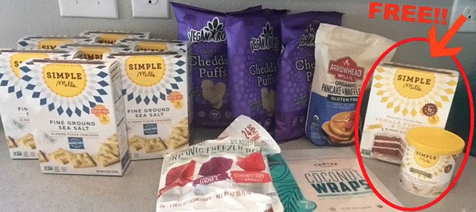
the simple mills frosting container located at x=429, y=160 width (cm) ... 7
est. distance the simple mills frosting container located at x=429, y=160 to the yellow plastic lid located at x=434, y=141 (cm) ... 3
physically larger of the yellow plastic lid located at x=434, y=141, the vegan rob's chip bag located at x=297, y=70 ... vegan rob's chip bag
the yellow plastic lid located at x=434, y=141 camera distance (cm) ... 96
